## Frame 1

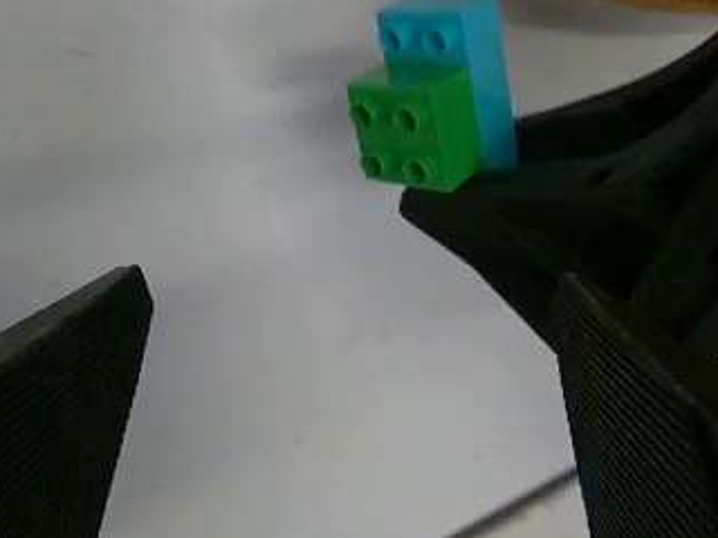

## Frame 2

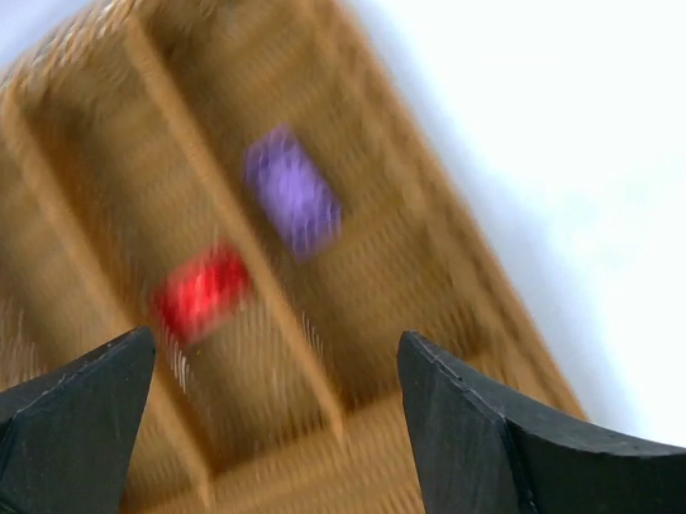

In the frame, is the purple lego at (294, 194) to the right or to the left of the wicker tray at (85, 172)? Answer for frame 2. right
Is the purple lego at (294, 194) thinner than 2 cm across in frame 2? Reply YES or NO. NO
